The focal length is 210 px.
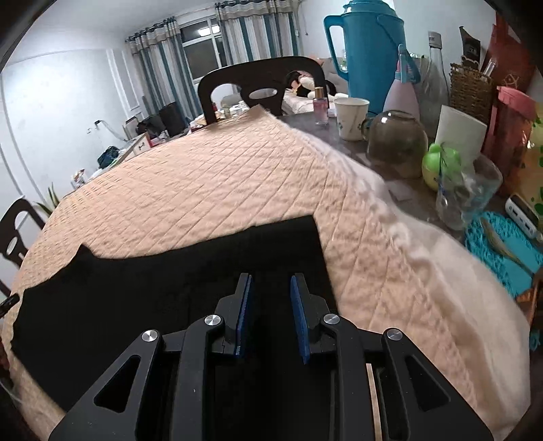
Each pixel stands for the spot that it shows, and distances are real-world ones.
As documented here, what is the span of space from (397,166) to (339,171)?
0.128m

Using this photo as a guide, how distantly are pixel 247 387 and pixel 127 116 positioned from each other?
12.931 ft

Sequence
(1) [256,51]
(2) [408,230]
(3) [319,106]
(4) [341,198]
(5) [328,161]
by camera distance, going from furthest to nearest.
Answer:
(1) [256,51] → (3) [319,106] → (5) [328,161] → (4) [341,198] → (2) [408,230]

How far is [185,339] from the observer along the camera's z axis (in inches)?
2.56

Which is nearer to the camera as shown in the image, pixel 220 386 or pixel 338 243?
pixel 220 386

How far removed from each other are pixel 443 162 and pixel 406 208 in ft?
0.251

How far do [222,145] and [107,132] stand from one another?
282.8 cm

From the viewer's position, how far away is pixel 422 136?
22.8 cm

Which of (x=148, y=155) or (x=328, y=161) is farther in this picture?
(x=148, y=155)

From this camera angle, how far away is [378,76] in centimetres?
29.6

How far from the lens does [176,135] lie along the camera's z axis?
336.3cm

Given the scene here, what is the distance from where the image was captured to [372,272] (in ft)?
0.509

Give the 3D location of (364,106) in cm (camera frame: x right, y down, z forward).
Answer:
(17.0, -21.9, 30.4)

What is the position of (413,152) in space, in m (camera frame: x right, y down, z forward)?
(0.216, -0.114, 0.246)

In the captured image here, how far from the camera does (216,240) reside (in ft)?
0.599

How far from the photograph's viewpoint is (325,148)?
272mm

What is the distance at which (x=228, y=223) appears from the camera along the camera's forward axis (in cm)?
23.4

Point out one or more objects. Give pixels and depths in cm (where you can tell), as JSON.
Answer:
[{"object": "blue thermos", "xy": [370, 51]}, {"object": "pants", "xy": [136, 292], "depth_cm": 16.3}, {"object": "quilt", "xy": [238, 176], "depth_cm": 30.6}, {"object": "teal mat", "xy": [513, 275]}, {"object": "white cup", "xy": [351, 117], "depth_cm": 32.3}, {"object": "glass jar", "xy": [397, 142]}]
